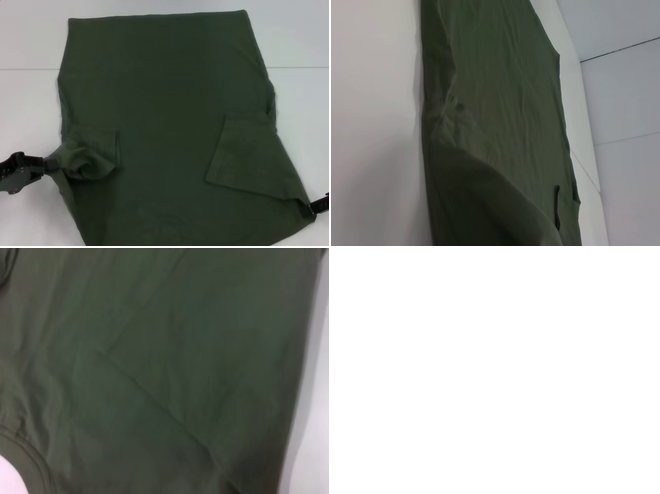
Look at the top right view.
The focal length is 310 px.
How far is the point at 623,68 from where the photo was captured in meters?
1.214

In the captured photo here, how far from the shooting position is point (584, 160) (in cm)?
88.6

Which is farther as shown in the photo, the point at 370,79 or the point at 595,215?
the point at 595,215

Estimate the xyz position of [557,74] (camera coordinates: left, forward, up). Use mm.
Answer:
(-162, 776, 124)

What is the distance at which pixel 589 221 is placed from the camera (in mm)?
748

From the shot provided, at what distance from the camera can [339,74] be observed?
0.187 metres

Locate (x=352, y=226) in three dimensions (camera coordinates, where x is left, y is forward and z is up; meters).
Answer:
(0.076, 0.171, -0.055)

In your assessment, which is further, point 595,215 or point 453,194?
point 595,215

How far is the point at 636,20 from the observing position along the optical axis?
3.723ft

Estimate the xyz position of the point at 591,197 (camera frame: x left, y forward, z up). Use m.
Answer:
(-0.272, 0.859, -0.200)

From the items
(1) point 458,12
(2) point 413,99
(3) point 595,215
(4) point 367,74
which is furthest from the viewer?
(3) point 595,215

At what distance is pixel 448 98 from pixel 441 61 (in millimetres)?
35

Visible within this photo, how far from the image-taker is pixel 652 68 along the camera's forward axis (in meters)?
1.158

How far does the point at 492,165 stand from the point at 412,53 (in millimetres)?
147

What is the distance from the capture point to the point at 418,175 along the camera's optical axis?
229mm

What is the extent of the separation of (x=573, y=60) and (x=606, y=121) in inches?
10.02

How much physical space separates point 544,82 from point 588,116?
578mm

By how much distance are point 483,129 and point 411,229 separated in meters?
0.153

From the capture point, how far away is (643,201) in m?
0.957

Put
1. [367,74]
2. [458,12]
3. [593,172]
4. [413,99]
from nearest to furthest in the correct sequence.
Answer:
[367,74]
[413,99]
[458,12]
[593,172]

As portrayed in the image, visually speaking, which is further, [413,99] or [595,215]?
[595,215]

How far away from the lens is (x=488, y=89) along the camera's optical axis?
1.242 feet

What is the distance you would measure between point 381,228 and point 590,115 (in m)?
1.094
